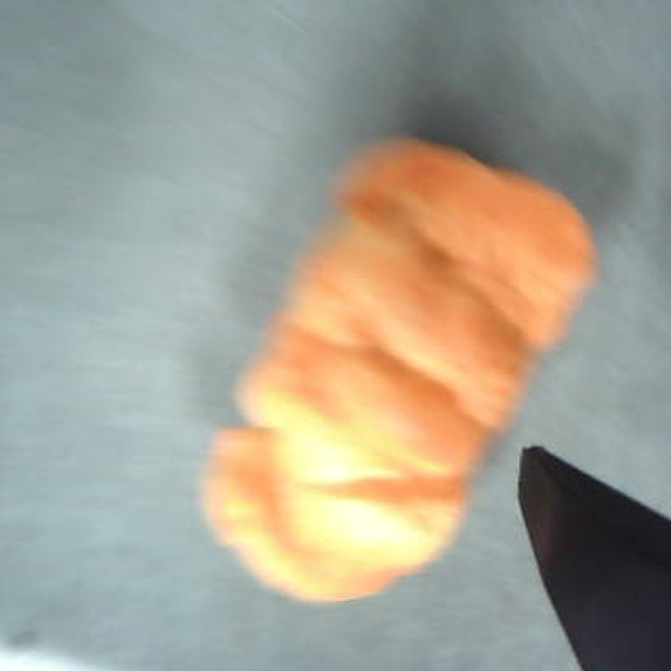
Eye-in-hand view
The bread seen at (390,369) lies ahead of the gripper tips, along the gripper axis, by 4.4 cm.
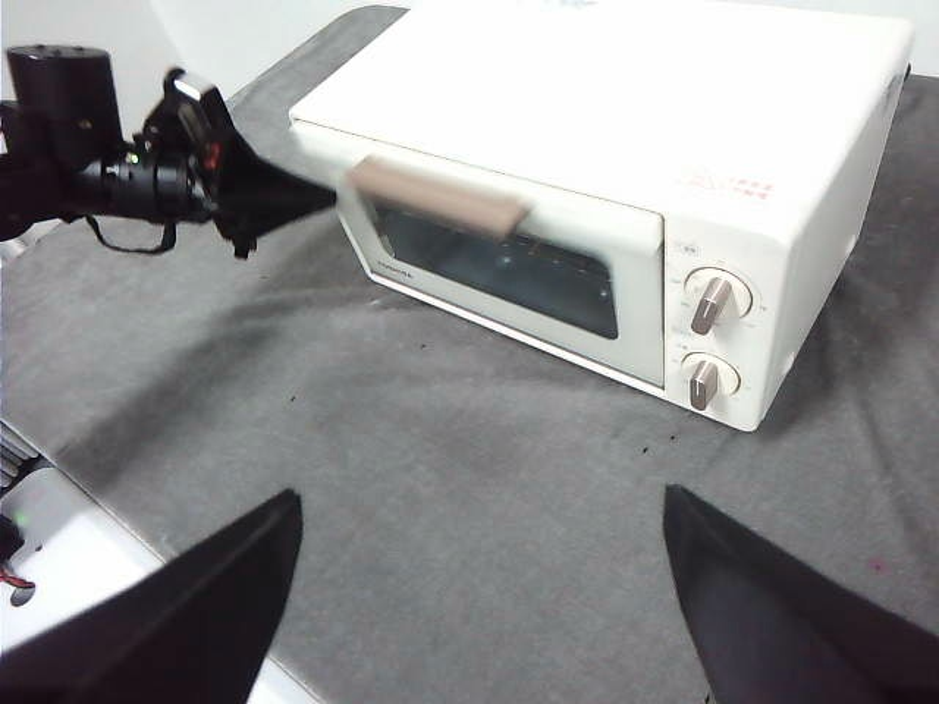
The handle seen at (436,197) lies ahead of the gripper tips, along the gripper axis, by 31.9 cm.
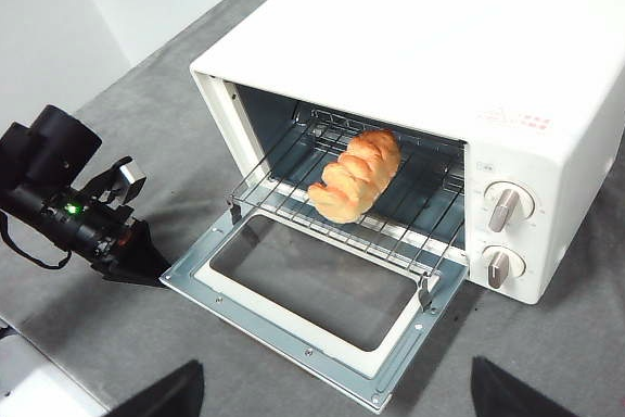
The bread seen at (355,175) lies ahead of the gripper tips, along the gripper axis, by 34.4 cm.
